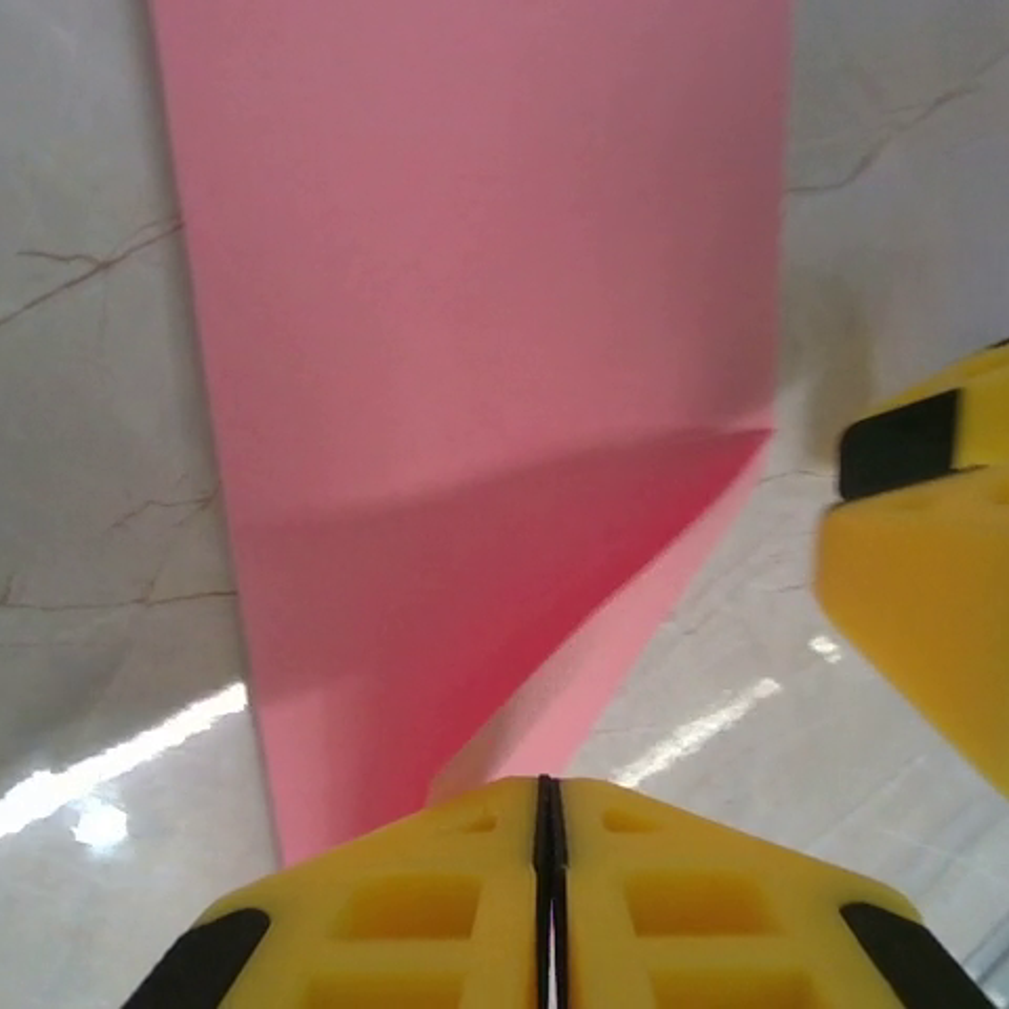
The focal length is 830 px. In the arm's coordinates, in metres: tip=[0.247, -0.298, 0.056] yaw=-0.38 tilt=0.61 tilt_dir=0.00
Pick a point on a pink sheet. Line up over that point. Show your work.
Pink sheet: pixel (482, 221)
Spot straight below the gripper: (408, 691)
Gap right in the picture: about 0.013 m
Gap up in the picture: about 0.067 m
Picture right, in the arm's axes = (cos(yaw), sin(yaw)) = (cos(-0.38), sin(-0.38)) = (0.929, -0.371)
Picture up, in the arm's axes = (-sin(yaw), cos(yaw)) = (0.371, 0.929)
Move = gap right * picture right + gap up * picture up = 0.013 * (0.929, -0.371) + 0.067 * (0.371, 0.929) = (0.037, 0.057) m
New position = tip + move = (0.247, -0.298) + (0.037, 0.057) = (0.284, -0.241) m
Distance to move = sqrt(0.037^2 + 0.057^2) = 0.068 m
Lined up before moving (within 0.02 m)? 0.068 >= 0.02, so no
